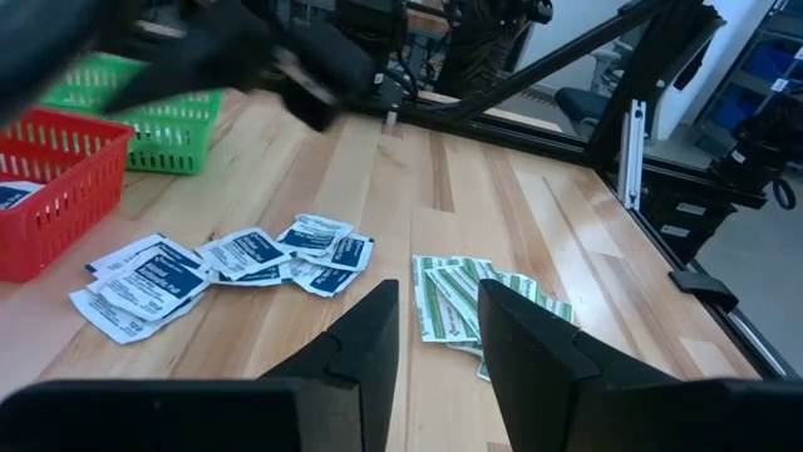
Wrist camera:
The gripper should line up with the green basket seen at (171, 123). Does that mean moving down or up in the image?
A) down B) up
B
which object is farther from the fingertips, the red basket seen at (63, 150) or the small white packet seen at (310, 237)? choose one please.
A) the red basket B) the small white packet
A
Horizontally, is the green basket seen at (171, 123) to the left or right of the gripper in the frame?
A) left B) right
A
